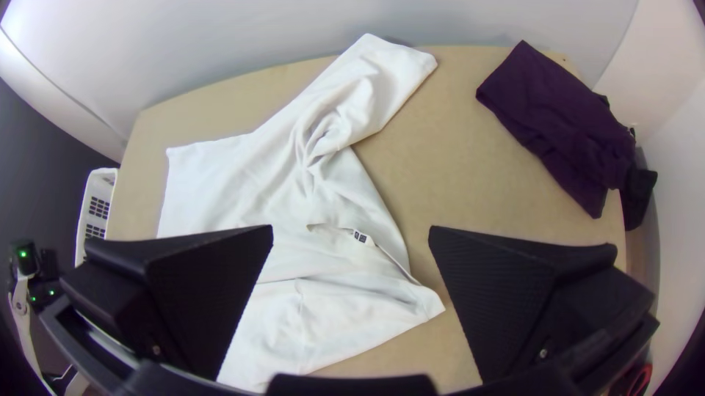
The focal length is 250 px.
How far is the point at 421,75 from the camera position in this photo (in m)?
0.380

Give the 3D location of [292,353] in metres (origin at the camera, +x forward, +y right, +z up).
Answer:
(0.262, -0.080, -0.248)

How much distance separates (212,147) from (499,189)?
1.632 feet

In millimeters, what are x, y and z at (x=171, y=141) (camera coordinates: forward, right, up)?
(493, -439, 64)

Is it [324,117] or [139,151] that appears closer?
[324,117]

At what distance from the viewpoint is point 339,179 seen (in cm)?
35.1

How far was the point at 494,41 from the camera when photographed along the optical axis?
437 mm

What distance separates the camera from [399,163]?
0.344 metres

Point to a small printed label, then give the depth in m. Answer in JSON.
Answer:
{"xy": [360, 236], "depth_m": 0.305}

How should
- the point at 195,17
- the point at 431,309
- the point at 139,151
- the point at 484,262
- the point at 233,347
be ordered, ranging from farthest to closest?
the point at 139,151 > the point at 195,17 > the point at 233,347 > the point at 431,309 > the point at 484,262

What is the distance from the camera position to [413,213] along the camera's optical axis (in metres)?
0.314

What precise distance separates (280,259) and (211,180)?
209 mm

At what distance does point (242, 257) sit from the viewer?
0.254 feet

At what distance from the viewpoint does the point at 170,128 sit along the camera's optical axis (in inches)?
20.28

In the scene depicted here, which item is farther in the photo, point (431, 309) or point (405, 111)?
point (405, 111)

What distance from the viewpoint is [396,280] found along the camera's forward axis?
0.905 feet

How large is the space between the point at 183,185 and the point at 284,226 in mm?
262

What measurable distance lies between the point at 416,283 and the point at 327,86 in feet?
1.077
